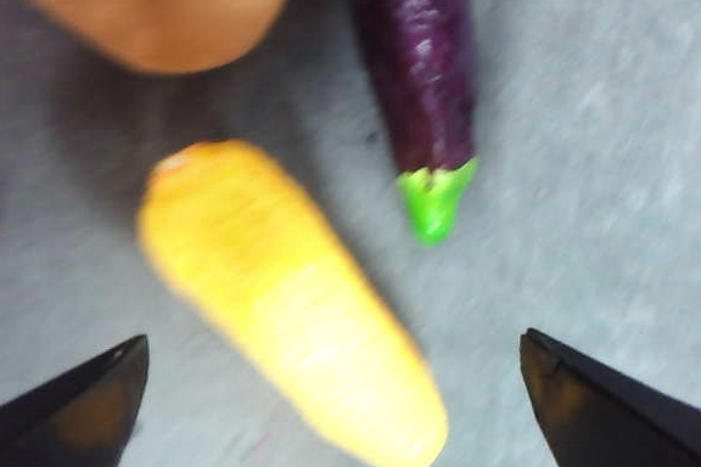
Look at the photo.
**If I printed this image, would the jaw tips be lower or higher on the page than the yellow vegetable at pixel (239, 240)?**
In the image, the jaw tips appear lower than the yellow vegetable at pixel (239, 240).

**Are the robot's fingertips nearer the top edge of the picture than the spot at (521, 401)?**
Yes.

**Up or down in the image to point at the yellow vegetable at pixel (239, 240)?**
Looks like up.

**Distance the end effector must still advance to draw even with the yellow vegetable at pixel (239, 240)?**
Still 2.0 centimeters.

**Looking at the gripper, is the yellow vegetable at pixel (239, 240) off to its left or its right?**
left

